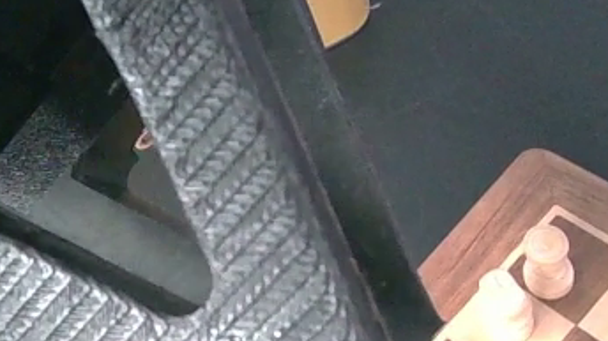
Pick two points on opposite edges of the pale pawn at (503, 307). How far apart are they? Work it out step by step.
Physical span: about 1.8 cm
Edge pixels: (481, 313), (531, 300)
Span in pixels = sqrt((531 - 481)^2 + (313 - 300)^2) = 52 px
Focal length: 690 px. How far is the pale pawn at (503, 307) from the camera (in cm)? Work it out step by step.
Depth = focal length * physical span / span in pixels = 690 * 1.8 / 52 = 23.9 cm
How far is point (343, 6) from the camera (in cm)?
34.1
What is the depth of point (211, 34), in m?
0.055
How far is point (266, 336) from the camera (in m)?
0.058
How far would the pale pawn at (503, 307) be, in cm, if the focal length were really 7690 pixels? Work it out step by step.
Depth = focal length * physical span / span in pixels = 7690 * 1.8 / 52 = 266.2 cm
